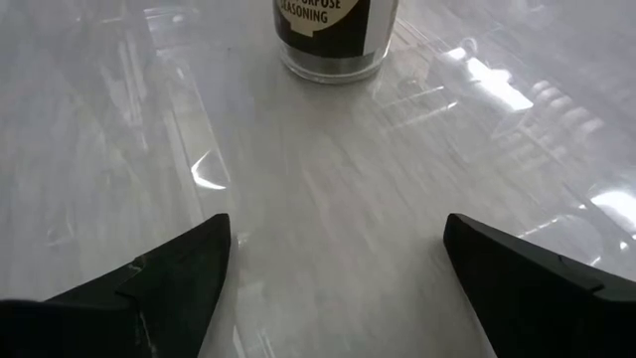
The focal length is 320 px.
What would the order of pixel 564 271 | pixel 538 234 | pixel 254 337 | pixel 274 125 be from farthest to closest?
pixel 274 125, pixel 538 234, pixel 254 337, pixel 564 271

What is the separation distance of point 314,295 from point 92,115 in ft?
0.421

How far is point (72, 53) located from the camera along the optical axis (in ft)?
0.562

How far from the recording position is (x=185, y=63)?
16.8cm

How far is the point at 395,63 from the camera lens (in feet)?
0.563

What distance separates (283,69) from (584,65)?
0.165 m

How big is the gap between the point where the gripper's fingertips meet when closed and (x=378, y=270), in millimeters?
16

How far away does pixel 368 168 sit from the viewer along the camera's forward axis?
131mm

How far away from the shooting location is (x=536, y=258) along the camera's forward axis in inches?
2.86

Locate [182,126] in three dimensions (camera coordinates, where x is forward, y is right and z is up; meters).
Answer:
(0.142, -0.060, 0.023)

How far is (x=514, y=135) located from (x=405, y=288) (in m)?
0.090

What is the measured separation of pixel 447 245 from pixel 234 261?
0.237ft

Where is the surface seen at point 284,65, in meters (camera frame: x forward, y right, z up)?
(0.168, -0.017, 0.059)

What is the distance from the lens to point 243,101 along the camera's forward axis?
152 mm

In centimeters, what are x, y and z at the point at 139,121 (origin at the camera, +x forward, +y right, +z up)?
(14.3, -8.0, 2.5)

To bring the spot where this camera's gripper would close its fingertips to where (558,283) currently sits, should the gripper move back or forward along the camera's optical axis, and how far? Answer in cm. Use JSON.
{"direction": "back", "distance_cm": 4.5}

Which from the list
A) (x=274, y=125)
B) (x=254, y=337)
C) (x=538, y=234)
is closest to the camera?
(x=254, y=337)

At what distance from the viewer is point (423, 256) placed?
11.1 centimetres

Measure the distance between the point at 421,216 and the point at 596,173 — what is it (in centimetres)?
8.0

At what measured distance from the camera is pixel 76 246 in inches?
4.35

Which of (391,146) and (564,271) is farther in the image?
(391,146)

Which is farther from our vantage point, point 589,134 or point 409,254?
point 589,134

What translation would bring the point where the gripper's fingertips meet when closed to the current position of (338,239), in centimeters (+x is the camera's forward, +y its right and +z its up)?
(0.5, -0.3, -0.3)

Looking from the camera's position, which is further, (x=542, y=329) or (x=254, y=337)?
(x=254, y=337)

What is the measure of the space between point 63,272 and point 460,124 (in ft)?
0.541

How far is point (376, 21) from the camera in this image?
0.132 m

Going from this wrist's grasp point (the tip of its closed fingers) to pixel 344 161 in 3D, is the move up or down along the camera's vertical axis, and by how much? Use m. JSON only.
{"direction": "up", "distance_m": 0.025}
